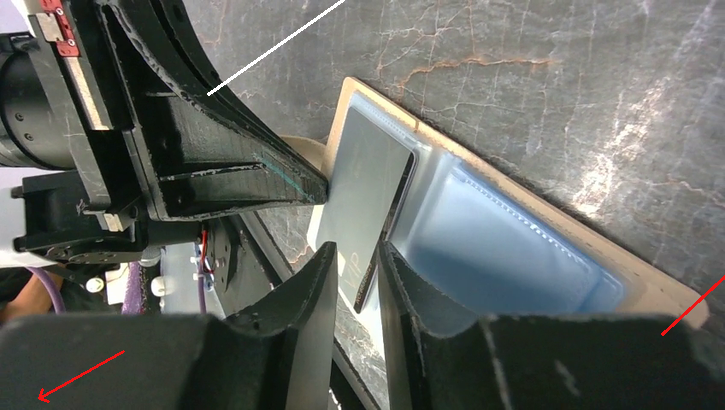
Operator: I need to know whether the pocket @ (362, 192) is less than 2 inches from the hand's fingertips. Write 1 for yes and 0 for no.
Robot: 1
